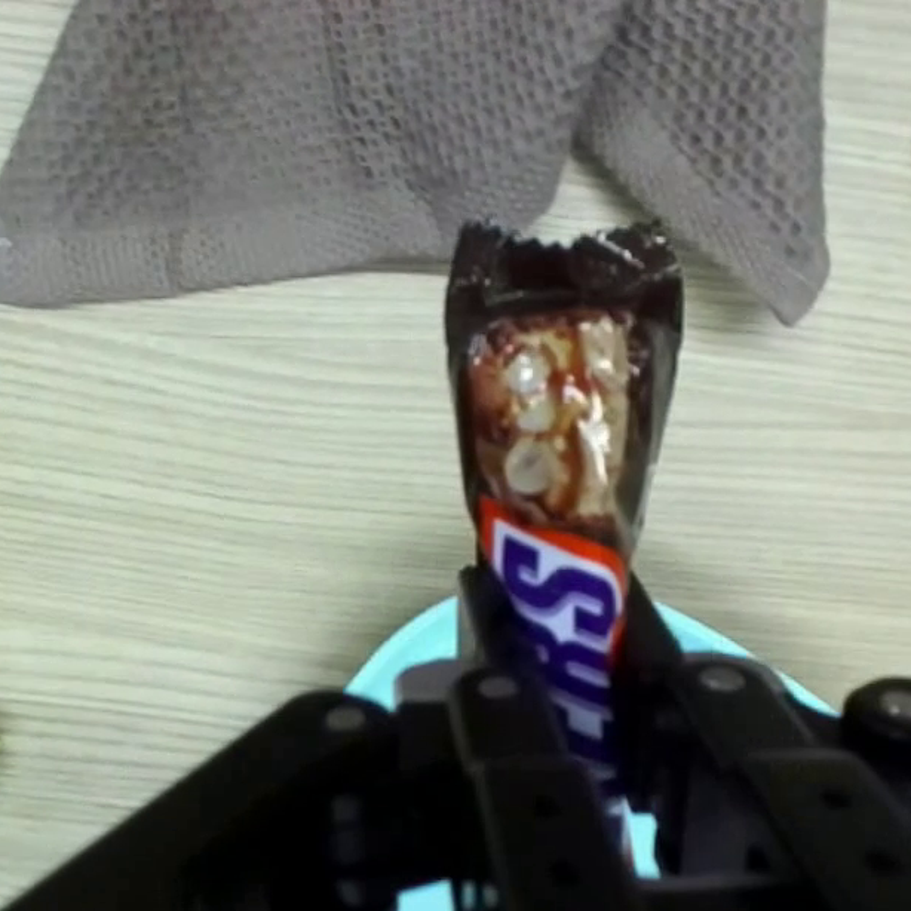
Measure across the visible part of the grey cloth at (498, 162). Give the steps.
True size ≈ 21.8 cm
Endpoints: (5, 162), (822, 162)
Apparent size = 822 - 5 = 817 px
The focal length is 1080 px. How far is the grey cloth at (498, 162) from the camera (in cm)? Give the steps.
Depth = focal length × true size / apparent size = 1080 × 21.8 / 817 = 28.8 cm
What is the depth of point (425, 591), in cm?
31.8
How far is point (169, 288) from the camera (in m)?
0.306
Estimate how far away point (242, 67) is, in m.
0.298
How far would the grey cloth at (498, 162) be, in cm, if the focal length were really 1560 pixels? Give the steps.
Depth = focal length × true size / apparent size = 1560 × 21.8 / 817 = 41.6 cm
